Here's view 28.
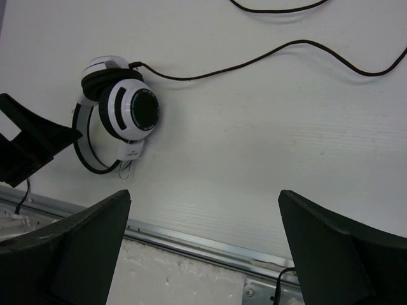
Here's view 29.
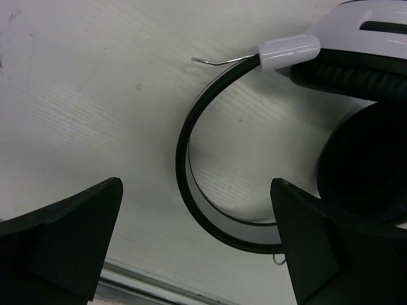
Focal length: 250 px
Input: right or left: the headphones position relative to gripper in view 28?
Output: left
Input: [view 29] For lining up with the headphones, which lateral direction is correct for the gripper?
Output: right
